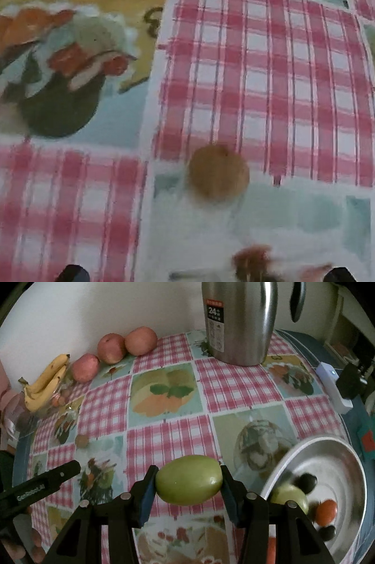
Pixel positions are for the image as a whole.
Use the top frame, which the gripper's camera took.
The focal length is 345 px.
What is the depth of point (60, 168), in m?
0.152
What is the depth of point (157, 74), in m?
0.172
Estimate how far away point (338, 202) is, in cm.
16.8
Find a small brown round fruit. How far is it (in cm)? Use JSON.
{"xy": [218, 171], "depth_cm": 14.3}
